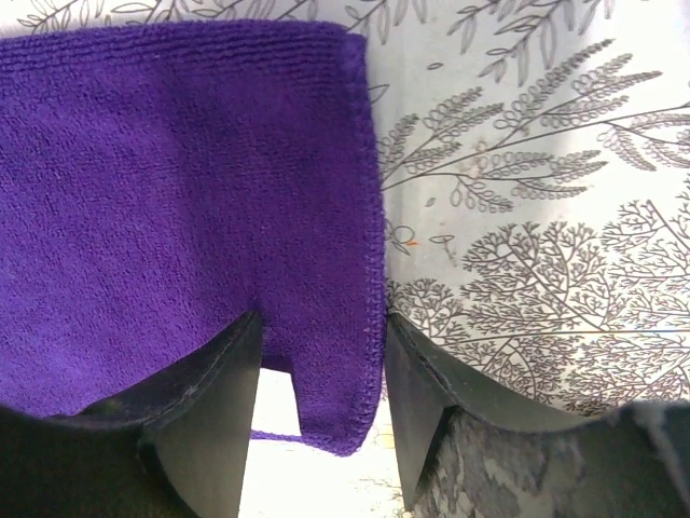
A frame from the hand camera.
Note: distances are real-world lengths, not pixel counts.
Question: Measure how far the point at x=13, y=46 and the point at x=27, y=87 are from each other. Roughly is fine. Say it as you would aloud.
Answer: one centimetre

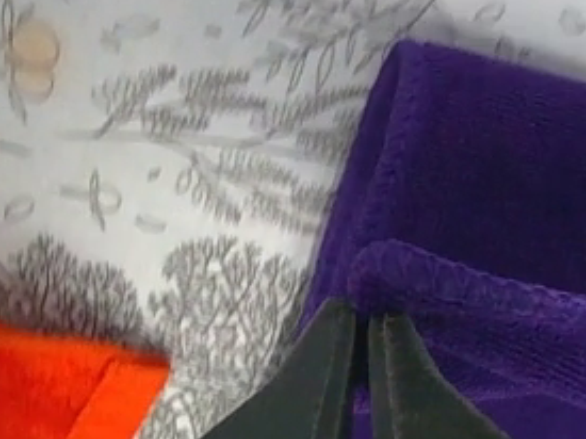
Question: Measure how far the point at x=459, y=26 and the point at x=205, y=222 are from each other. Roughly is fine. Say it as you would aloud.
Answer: seven centimetres

